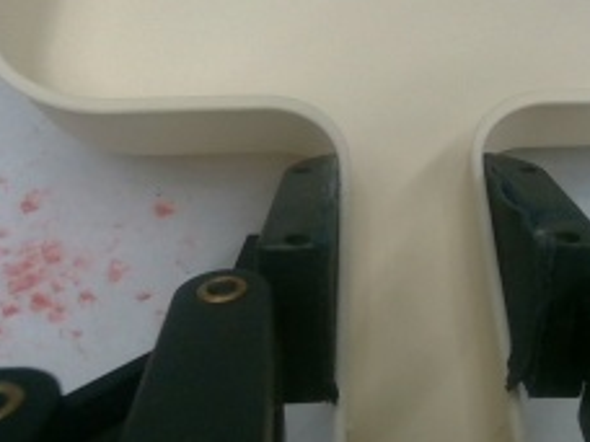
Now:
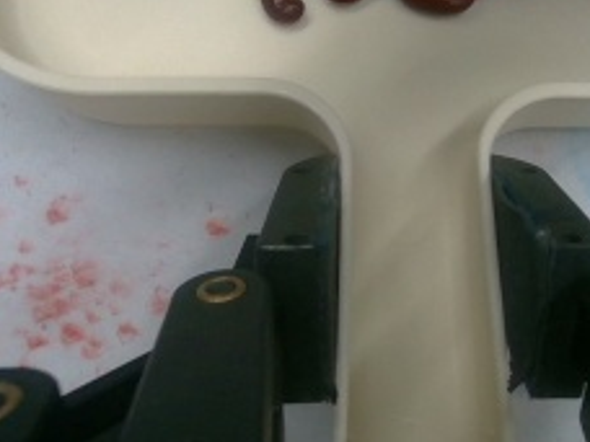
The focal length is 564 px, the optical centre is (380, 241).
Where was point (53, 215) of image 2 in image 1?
[26, 206]
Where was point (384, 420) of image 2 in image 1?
moved
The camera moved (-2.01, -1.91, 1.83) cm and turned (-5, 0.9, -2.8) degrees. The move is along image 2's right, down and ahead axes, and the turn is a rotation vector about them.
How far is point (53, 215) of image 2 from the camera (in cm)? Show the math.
In image 1: (26, 206)
Lens distortion: small
Without the rotation = (26, 206) rotated by (5, -0.9, 2.8) degrees = (13, 138)
Shift in y = 138 - 215 = -77 px
Pixels from centre = 138 - 241 = -103 px
Depth = (focal length * move down - pixels from centre * move ahead) / shift = (564 * (-1.91) - (-103) * 1.83) / (-77) = (-1077.24 - (-188.49)) / (-77) = -888.75 / (-77) = 11.5 cm
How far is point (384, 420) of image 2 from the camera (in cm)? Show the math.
In image 1: it moved, so can't triangulate
Estimated depth ~ 9.4 cm
